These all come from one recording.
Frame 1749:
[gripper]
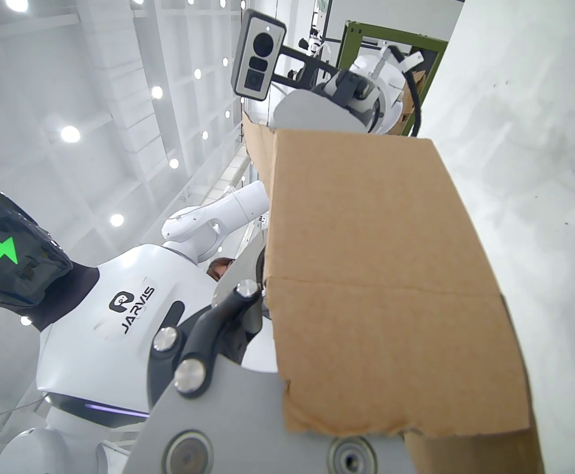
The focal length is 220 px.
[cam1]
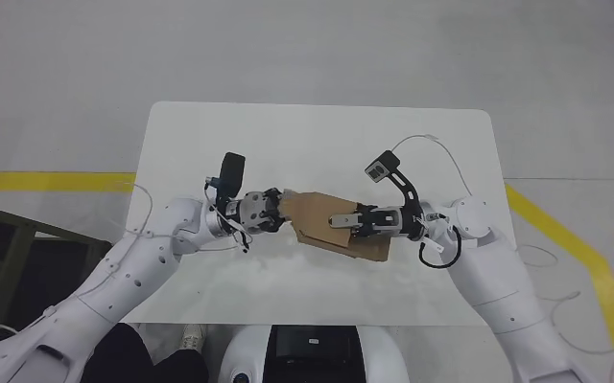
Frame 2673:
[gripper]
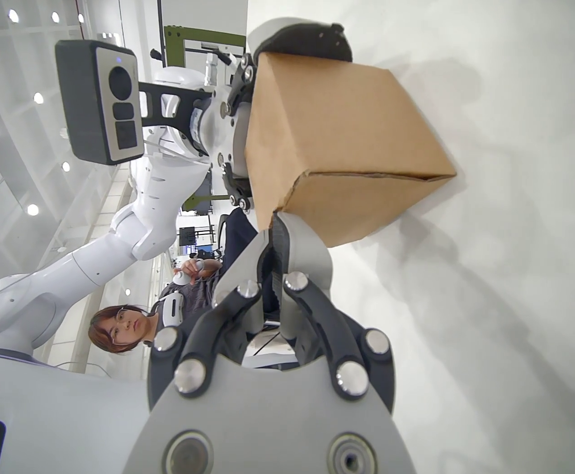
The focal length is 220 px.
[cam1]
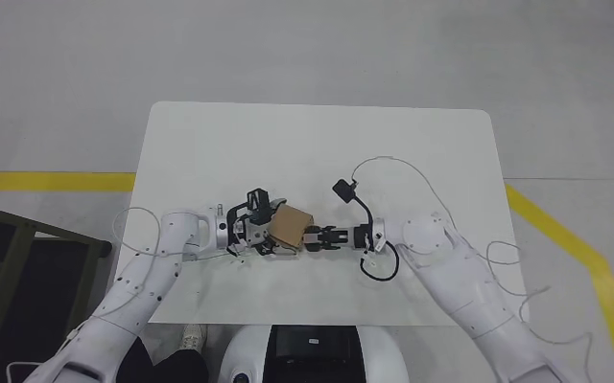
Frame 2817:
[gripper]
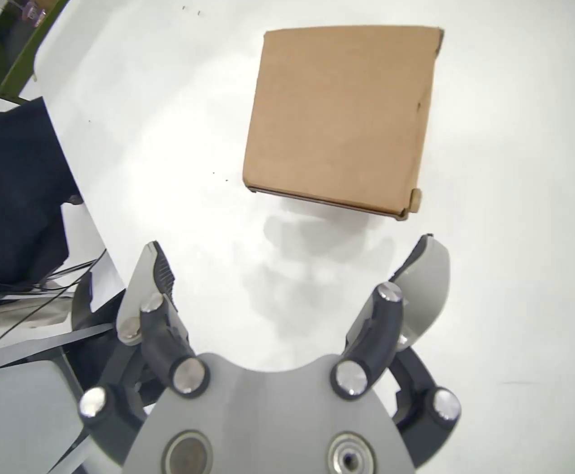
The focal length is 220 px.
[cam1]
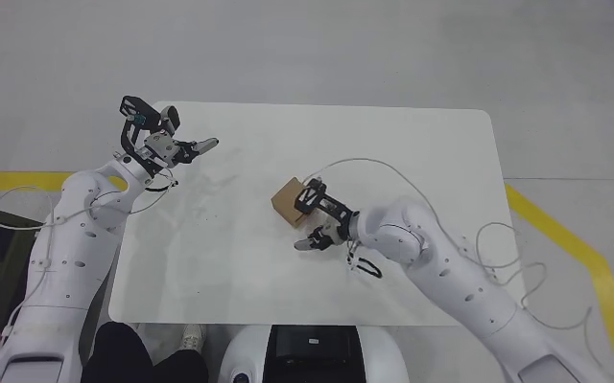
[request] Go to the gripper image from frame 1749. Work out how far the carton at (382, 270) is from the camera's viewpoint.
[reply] 6.4 cm
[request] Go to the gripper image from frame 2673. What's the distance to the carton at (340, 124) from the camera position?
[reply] 9.6 cm
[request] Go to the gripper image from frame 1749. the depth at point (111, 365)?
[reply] 27.7 cm
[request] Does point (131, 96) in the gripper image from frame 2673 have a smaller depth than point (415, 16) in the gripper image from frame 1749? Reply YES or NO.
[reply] YES
